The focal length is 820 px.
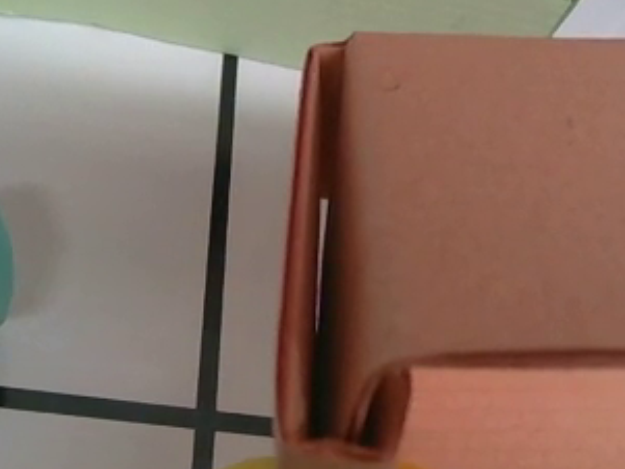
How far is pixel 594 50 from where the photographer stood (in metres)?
0.07

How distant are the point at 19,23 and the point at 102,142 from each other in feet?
0.13

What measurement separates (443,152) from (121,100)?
144mm

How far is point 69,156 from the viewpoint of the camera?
0.18 m

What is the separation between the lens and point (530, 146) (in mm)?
62

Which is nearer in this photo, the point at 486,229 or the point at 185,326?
the point at 486,229

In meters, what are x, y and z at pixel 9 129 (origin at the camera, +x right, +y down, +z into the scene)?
(-0.066, -0.023, 0.177)

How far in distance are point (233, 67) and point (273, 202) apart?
4.1cm

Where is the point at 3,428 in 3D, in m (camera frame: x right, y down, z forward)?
(-0.054, 0.034, 0.145)

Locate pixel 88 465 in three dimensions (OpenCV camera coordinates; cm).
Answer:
(-4.0, 4.1, 14.6)

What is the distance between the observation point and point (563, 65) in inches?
2.74

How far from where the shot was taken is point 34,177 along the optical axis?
173 millimetres

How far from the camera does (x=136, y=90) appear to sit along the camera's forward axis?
0.636ft

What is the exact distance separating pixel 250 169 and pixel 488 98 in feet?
0.43

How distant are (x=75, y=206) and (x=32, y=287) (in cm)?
2.1

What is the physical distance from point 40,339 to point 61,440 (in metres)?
0.02

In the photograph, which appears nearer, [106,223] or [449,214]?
[449,214]

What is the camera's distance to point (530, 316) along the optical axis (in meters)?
0.05

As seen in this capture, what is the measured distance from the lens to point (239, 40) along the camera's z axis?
20.6 centimetres

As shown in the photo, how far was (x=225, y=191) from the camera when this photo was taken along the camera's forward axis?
0.612 feet

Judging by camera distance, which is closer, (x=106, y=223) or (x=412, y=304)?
(x=412, y=304)
